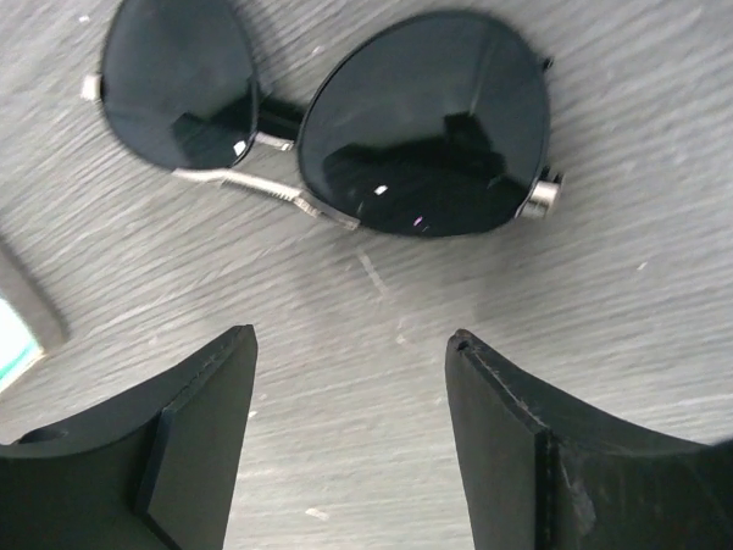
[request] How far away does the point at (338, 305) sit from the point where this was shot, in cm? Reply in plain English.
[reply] The z-distance from the camera to the point at (338, 305) is 17 cm.
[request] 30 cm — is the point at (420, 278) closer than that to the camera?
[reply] yes
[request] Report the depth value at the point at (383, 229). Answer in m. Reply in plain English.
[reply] Looking through the camera, the point at (383, 229) is about 0.14 m away.
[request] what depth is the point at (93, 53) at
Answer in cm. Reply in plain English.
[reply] Along the camera's viewing axis, the point at (93, 53) is 17 cm out.
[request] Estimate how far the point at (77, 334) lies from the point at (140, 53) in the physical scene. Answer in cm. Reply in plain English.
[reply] The point at (77, 334) lies at a distance from the point at (140, 53) of about 13 cm.
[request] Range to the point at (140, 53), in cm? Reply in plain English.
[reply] The camera is separated from the point at (140, 53) by 16 cm.
